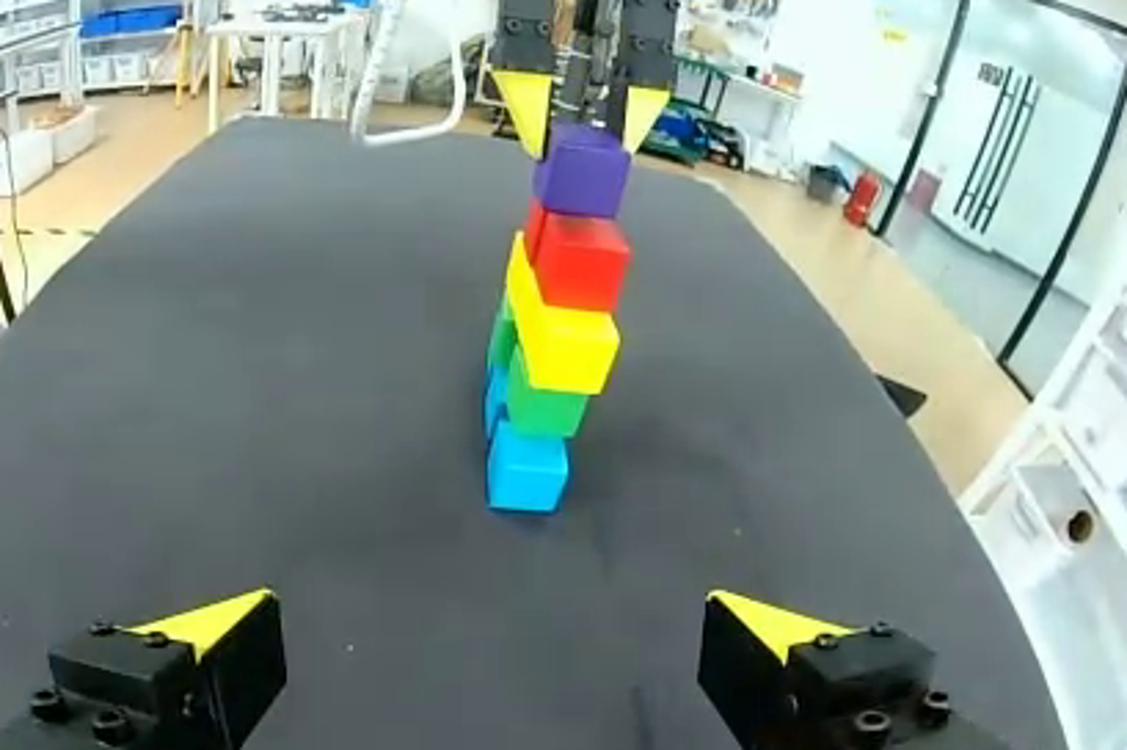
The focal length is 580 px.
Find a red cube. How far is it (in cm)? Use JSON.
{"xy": [580, 257], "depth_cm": 22.7}
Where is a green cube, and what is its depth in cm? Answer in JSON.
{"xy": [546, 414], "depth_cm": 25.3}
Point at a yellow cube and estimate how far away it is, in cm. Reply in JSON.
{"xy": [566, 346], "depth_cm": 23.1}
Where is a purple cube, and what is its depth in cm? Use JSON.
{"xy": [585, 169], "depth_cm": 21.6}
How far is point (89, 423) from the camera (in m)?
0.247
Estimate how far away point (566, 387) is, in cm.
24.1
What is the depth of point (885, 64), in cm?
346.0
